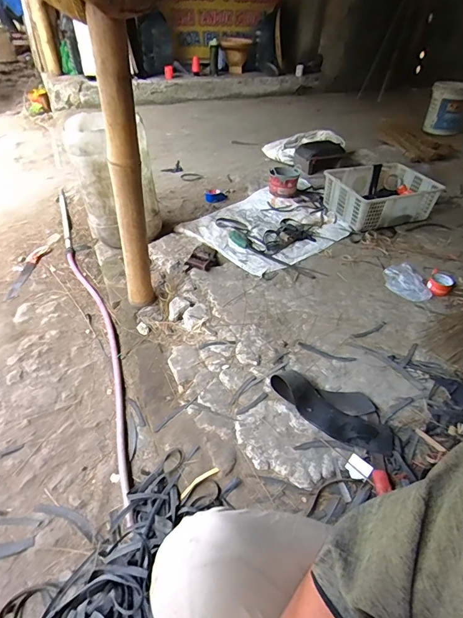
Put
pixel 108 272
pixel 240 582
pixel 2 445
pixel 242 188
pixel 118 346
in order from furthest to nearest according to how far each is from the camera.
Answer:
pixel 242 188 → pixel 108 272 → pixel 118 346 → pixel 2 445 → pixel 240 582

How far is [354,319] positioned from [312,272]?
0.27 metres

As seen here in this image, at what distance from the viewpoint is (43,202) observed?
1881 mm

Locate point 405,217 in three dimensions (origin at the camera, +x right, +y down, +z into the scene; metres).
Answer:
(0.793, -0.416, 1.671)

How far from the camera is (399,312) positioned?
1238 millimetres

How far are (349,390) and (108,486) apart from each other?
0.65 meters

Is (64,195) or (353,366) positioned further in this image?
(64,195)

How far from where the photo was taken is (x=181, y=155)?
226.0 cm

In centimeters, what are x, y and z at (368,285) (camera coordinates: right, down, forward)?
(50.5, -8.5, 135.2)

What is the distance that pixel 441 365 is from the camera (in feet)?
3.48

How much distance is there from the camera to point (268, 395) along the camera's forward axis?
3.164 ft

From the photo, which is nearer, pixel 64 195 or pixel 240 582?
pixel 240 582

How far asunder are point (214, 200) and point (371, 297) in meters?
0.94

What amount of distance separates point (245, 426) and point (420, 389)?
496 millimetres

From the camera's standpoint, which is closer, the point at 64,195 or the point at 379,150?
the point at 64,195

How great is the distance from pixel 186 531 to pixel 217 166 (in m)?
2.00

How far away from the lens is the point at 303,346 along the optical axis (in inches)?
43.27

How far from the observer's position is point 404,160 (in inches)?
87.99

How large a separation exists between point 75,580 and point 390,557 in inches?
29.74

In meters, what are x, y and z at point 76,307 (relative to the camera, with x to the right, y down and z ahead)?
(-0.551, -0.007, 1.343)

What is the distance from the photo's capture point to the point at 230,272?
1.35 metres

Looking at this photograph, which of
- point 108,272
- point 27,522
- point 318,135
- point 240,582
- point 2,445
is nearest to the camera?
point 240,582

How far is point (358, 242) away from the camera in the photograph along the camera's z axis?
61.70 inches
